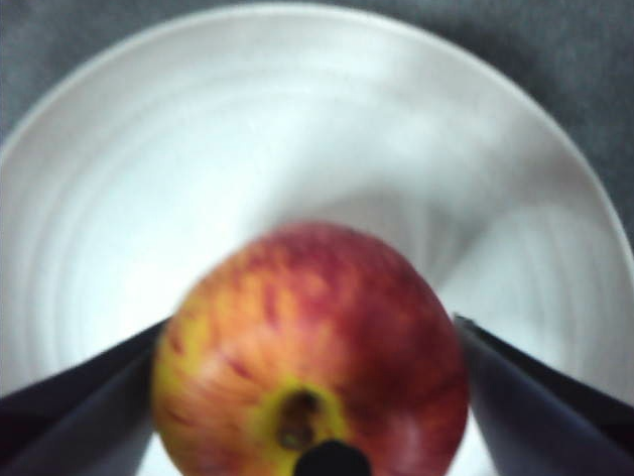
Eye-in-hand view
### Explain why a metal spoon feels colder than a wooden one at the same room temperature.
Metal conducts heat away from your hand faster than wood does.

### Compute the depth of point (344, 251) in camera coordinates.
9.6 centimetres

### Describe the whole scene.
A red and yellow apple is held close to the camera between dark gripper fingers. Below it is a round white plate resting on a dark grey surface. The picture is somewhat blurry.

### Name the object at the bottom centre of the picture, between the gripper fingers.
An apple

### How far into the scene is the apple near (309, 350), counting from the camera?
8.5 centimetres

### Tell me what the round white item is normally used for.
Holding or serving food

